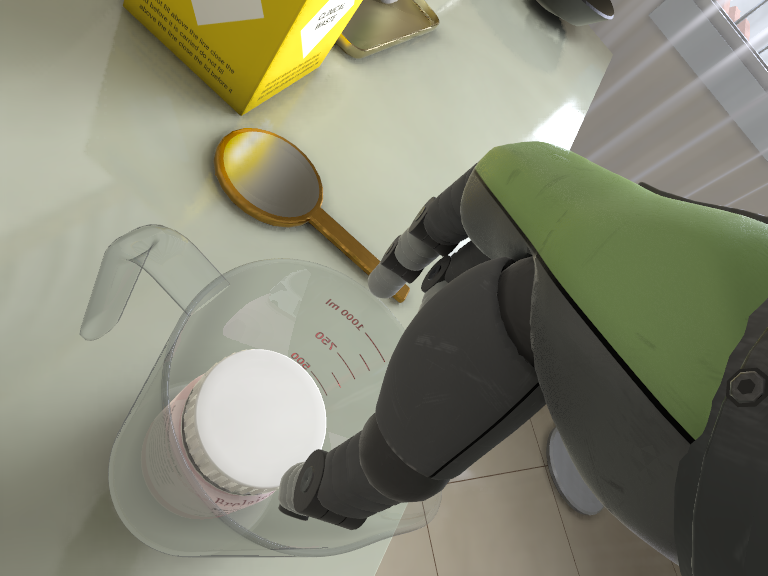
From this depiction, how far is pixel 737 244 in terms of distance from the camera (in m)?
0.06

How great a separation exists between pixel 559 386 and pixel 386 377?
0.137ft

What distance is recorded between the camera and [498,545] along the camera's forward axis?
5.203 ft

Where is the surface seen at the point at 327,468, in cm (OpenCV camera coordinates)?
(-1.4, 4.6, 12.8)

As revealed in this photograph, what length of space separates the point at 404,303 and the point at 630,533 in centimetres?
203.5

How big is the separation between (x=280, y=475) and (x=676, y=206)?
20.5 cm

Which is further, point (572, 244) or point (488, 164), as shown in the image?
point (488, 164)

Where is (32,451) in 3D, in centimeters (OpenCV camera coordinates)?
(-18.0, 8.4, 25.8)

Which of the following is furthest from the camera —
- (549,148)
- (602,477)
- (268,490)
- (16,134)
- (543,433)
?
(543,433)

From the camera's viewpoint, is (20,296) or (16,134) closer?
(20,296)

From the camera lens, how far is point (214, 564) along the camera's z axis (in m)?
0.28

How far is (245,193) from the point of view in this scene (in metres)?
0.41

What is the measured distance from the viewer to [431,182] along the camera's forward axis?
58.6 cm

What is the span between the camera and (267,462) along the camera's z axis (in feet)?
0.76

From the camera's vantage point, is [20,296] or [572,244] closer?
[572,244]

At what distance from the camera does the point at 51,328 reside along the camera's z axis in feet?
0.95

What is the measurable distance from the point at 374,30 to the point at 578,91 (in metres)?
0.60

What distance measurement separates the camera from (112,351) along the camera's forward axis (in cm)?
30.2

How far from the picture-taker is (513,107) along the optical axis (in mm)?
829

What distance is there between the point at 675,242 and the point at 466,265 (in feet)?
0.33

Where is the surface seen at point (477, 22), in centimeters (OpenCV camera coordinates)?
(16.8, -47.6, 90.8)

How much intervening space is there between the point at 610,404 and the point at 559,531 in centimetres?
198.9

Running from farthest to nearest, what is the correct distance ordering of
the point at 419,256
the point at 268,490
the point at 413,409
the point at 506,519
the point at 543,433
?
the point at 543,433 > the point at 506,519 > the point at 268,490 > the point at 419,256 > the point at 413,409
